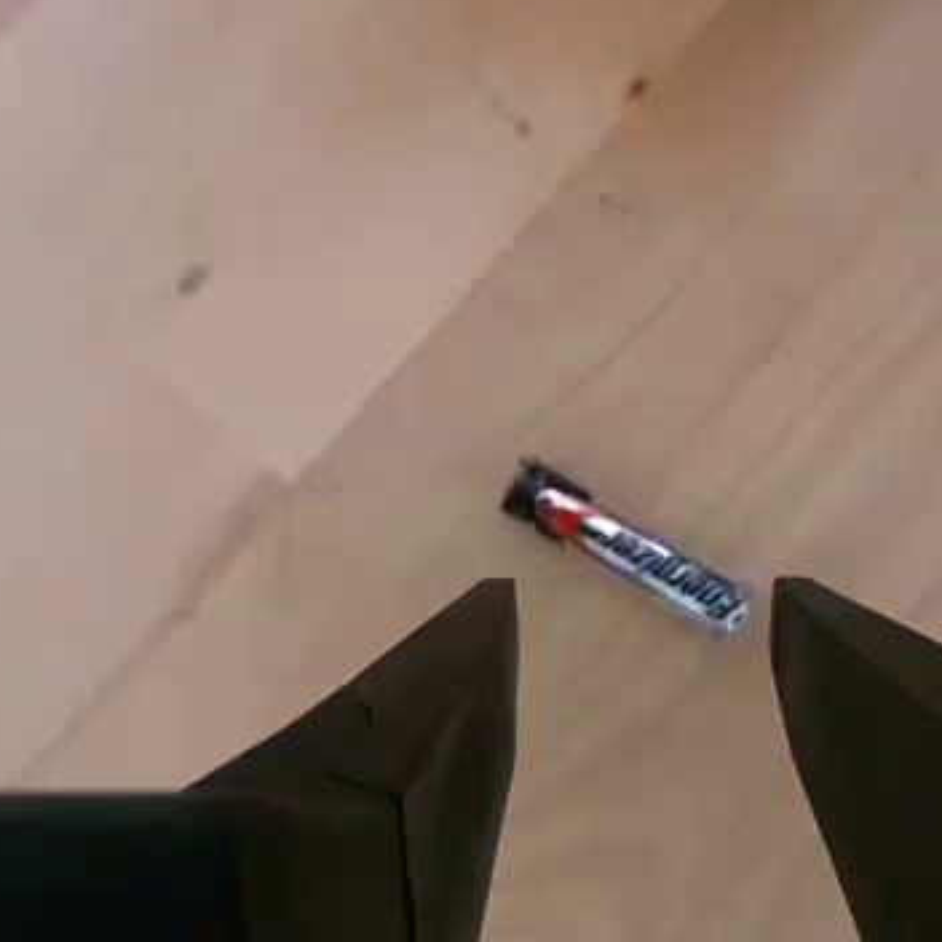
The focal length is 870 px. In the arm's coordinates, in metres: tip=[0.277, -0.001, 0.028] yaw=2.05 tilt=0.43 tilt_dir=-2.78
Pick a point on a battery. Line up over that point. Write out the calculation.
Battery: pixel (547, 501)
Spot straight below the gripper: (613, 599)
Error right in the image ≈ -0.011 m
Error up in the image ≈ 0.017 m
Image right, in the arm's axes = (cos(yaw), sin(yaw)) = (cos(2.05), sin(2.05)) = (-0.461, 0.887)
Image up, in the arm's axes = (-sin(yaw), cos(yaw)) = (-0.887, -0.461)
Move = error right × image right + error up × image up = -0.011 × (-0.461, 0.887) + 0.017 × (-0.887, -0.461) = (-0.010, -0.018) m
Goal = tip + move = (0.277, -0.001) + (-0.010, -0.018) = (0.267, -0.019) m
Distance to move = √((-0.010)² + (-0.018)²) = 0.021 m
Lined up before moving (within 0.02 m)? 0.021 ≥ 0.02, so no
